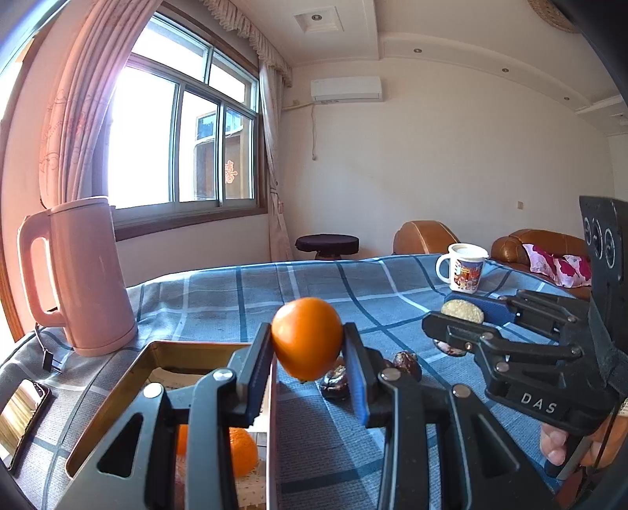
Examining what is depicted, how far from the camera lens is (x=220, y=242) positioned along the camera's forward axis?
1.722 meters

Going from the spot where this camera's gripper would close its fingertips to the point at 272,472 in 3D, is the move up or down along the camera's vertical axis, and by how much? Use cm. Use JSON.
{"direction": "down", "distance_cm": 8.5}

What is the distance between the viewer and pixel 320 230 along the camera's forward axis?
2.636 m

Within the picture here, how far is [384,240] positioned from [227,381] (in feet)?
8.476

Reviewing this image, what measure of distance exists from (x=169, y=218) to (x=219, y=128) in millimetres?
934

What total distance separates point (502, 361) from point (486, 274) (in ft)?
1.734

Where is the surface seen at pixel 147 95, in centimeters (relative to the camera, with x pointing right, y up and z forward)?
(-94.1, 102.0, 89.3)

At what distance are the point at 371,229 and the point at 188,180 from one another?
1.852 m

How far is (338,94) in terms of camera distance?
207.0 centimetres

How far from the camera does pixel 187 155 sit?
54.48 inches

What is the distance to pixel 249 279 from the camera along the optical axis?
1.473 feet

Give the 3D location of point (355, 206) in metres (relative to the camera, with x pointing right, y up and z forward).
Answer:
(0.516, 0.659, 2.475)

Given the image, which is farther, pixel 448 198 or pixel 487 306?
pixel 448 198

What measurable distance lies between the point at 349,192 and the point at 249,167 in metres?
1.072

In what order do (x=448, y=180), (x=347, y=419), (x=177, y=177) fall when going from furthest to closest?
(x=448, y=180)
(x=177, y=177)
(x=347, y=419)

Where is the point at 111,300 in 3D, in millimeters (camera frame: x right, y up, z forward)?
(-295, -48, 272)

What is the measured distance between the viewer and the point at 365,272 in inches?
19.68

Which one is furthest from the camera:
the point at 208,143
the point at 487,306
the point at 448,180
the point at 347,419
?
the point at 448,180

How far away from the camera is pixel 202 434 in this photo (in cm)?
4.9

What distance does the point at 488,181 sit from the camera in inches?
77.44

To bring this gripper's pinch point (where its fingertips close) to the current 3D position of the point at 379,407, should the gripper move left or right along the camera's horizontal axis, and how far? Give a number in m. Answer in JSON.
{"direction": "right", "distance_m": 0.024}

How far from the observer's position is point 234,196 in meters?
2.061

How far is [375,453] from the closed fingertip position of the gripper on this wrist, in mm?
127

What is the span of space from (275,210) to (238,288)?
210.8 cm

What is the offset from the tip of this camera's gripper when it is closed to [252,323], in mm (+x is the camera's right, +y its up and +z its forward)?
(-86, -53, 237)

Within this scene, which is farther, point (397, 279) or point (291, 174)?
point (291, 174)

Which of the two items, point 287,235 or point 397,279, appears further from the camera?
point 287,235
